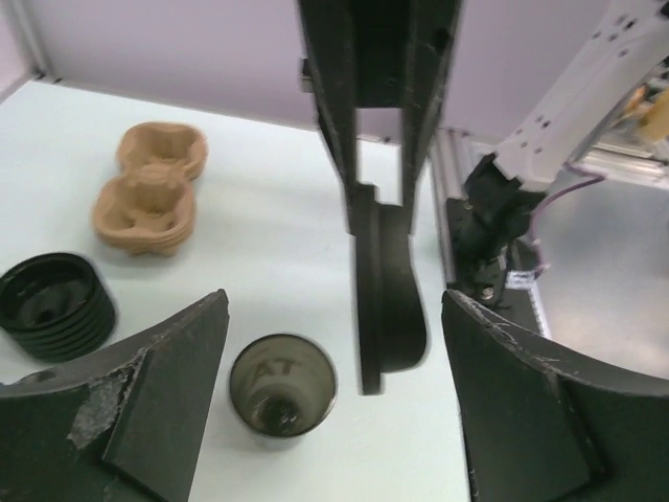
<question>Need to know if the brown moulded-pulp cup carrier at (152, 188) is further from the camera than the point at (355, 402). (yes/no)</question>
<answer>Yes</answer>
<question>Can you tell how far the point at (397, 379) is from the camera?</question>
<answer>About 45 centimeters</answer>
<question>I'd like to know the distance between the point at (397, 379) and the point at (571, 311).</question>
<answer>About 28 centimeters</answer>
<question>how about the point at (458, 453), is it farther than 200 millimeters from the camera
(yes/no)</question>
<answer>Yes</answer>
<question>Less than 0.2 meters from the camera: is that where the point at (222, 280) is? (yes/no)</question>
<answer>No</answer>
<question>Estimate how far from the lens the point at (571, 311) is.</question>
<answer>About 55 centimeters</answer>
